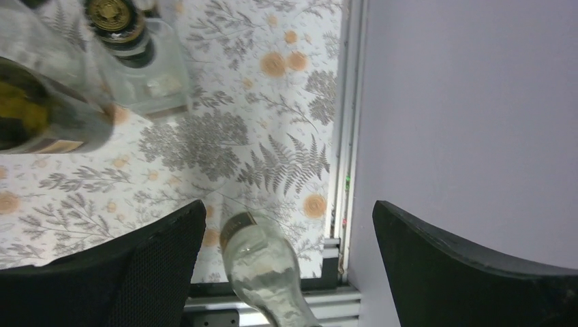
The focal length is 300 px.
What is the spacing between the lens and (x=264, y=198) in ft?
1.55

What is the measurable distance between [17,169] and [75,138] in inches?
6.31

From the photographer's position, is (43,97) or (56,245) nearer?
(43,97)

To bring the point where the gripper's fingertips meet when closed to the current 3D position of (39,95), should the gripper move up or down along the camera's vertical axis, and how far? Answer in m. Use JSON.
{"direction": "up", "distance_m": 0.074}

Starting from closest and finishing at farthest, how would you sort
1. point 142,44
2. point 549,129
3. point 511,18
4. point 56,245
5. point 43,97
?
1. point 142,44
2. point 43,97
3. point 549,129
4. point 511,18
5. point 56,245

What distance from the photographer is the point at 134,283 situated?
82 mm

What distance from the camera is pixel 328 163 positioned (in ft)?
1.65

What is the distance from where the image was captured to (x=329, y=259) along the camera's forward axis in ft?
1.74

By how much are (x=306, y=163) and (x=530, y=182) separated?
0.30 m

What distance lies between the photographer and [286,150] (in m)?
0.48

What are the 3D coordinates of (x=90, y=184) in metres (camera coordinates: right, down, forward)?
(-0.275, 0.024, 0.398)

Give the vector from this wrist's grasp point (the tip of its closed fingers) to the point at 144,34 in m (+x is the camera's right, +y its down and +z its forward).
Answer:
(-0.085, -0.096, 0.021)

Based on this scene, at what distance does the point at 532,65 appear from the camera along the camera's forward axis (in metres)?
0.27

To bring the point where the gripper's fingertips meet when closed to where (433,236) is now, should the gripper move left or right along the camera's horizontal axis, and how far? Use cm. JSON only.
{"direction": "right", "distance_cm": 4.6}

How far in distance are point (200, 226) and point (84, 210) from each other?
35.2 cm

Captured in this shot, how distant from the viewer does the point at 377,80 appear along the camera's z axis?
0.51 meters

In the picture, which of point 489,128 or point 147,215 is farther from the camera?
point 147,215

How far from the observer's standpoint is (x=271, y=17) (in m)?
0.46

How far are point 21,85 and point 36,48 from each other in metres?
0.22

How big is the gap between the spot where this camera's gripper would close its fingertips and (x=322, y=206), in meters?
0.36

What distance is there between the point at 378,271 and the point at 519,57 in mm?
356

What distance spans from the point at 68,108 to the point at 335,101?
14.60 inches

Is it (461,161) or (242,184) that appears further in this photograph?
(242,184)

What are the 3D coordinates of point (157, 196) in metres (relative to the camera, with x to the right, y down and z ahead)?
(-0.195, 0.043, 0.424)

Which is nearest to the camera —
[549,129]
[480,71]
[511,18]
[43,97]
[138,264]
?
[138,264]

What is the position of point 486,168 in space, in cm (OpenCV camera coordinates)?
(20.6, 0.2, 31.0)

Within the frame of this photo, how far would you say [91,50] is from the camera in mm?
392
